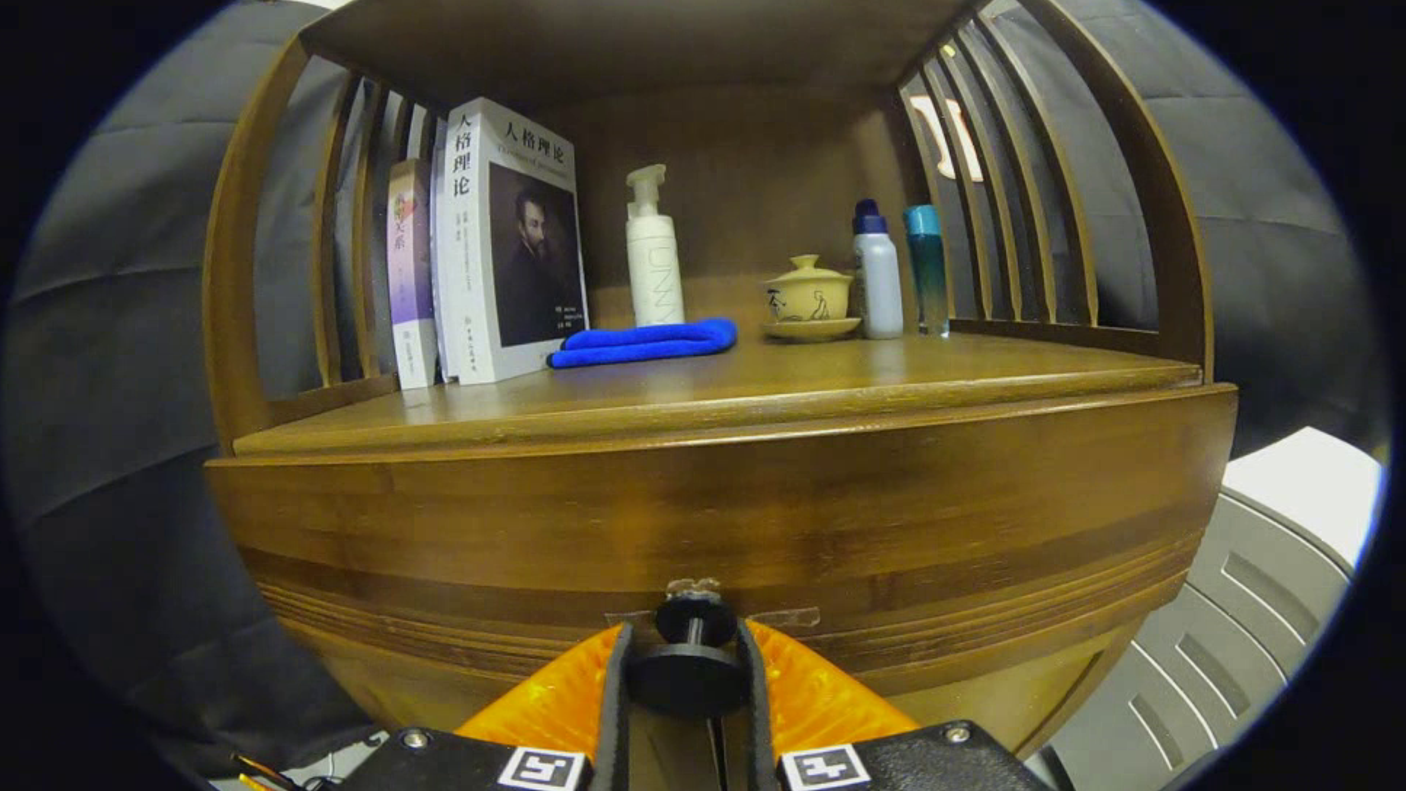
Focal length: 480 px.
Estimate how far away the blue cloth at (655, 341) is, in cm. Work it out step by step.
Actual span ≈ 13.6 cm
Edges: (559, 351), (735, 333)
Apparent span = √((735 - 559)² + (351 - 333)²) = 177 px
Distance from the camera = focal length × actual span / apparent span = 480 × 13.6 / 177 = 36.9 cm
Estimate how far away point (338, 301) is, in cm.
27.4
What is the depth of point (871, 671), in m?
0.155
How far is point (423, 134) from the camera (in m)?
0.337
